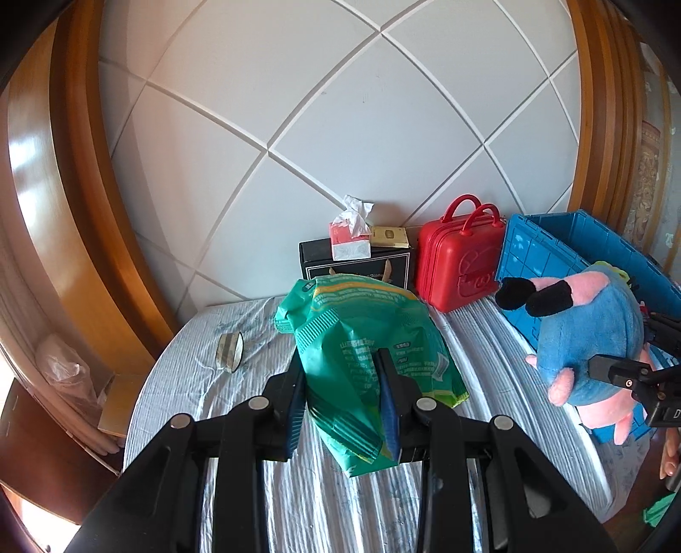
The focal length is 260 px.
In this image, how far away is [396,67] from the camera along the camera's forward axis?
0.457 metres

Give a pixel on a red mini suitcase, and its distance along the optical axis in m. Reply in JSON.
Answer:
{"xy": [457, 266], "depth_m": 0.573}

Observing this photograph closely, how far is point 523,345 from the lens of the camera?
1.840ft

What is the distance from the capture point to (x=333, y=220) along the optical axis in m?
0.694

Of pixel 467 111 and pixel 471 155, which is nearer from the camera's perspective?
pixel 467 111

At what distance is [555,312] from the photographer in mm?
118

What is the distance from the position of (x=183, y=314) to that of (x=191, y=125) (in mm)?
635

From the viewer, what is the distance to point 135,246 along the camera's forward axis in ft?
1.860

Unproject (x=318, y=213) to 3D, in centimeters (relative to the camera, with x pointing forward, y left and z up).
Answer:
(67.9, 5.9, 19.9)

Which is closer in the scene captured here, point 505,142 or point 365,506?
point 365,506

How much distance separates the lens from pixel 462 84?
18.90 inches

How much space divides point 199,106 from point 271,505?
2.846ft

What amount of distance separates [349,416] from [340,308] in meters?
0.045

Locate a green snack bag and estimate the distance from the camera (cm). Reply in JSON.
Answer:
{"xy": [362, 340], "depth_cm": 10.6}

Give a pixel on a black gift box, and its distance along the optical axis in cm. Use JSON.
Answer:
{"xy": [315, 259], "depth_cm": 62.0}

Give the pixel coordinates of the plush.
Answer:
(592, 336)

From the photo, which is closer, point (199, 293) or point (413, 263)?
point (413, 263)

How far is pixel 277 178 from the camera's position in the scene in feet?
1.983

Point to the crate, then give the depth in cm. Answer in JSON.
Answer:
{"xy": [549, 263], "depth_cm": 41.4}

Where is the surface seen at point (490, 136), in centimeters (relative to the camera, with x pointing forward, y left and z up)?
(57.6, -44.0, 44.2)

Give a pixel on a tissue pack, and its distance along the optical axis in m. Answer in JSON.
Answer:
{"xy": [348, 238], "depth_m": 0.575}

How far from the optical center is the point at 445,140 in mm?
583

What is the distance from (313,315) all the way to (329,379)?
0.092ft
